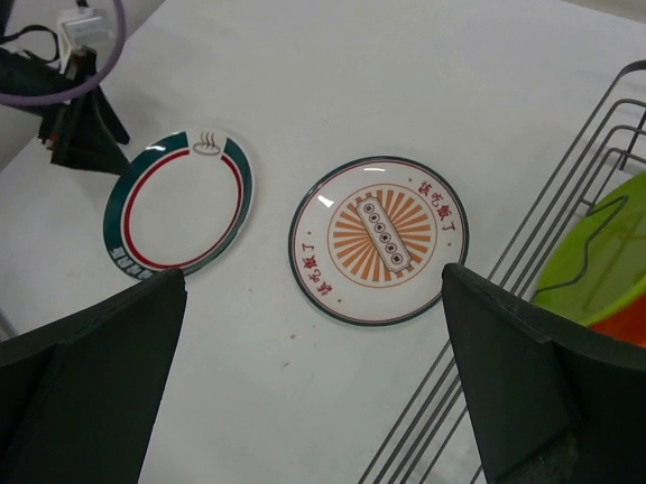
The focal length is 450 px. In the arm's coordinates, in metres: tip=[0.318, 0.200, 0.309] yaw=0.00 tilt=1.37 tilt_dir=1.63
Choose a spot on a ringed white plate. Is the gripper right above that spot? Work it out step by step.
Ringed white plate: pixel (379, 225)
Spot straight below the gripper: (403, 383)
Gap right in the image ≈ -0.011 m
Gap up in the image ≈ 0.152 m
Image right, in the arm's axes = (cos(yaw), sin(yaw)) = (cos(0.00), sin(0.00)) = (1.000, 0.000)
Image up, in the arm's axes = (-sin(yaw), cos(yaw)) = (0.000, 1.000)
Move = gap right × image right + gap up × image up = -0.011 × (1.000, 0.000) + 0.152 × (0.000, 1.000) = (-0.011, 0.152) m
Target = tip + move = (0.318, 0.200) + (-0.011, 0.152) = (0.307, 0.352) m
Length of the move = √((-0.011)² + 0.152²) = 0.152 m
Lined up (within 0.02 m)? 0.152 ≥ 0.02, so no
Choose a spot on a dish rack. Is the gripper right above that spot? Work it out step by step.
Dish rack: pixel (430, 444)
Spot straight below the gripper: (403, 383)
Gap right in the image ≈ 0.018 m
Gap up in the image ≈ -0.049 m
Image right, in the arm's axes = (cos(yaw), sin(yaw)) = (cos(0.00), sin(0.00)) = (1.000, 0.000)
Image up, in the arm's axes = (-sin(yaw), cos(yaw)) = (0.000, 1.000)
Move = gap right × image right + gap up × image up = 0.018 × (1.000, 0.000) + (-0.049) × (0.000, 1.000) = (0.018, -0.049) m
Target = tip + move = (0.318, 0.200) + (0.018, -0.049) = (0.336, 0.151) m
Length of the move = √(0.018² + (-0.049)²) = 0.052 m
Lined up (within 0.02 m)? 0.052 ≥ 0.02, so no
